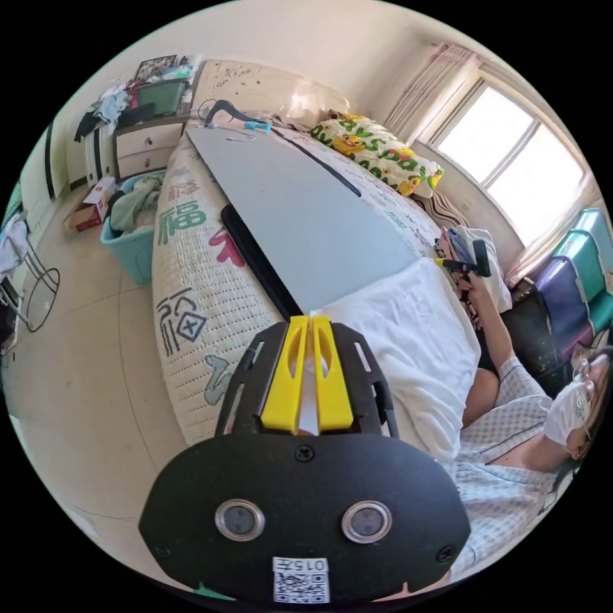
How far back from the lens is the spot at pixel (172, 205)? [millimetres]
300
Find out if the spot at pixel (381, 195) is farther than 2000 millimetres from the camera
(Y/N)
N
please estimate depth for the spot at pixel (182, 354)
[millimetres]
192
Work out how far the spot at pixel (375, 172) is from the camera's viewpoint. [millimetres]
1172
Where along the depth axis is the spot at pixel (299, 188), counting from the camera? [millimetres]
476
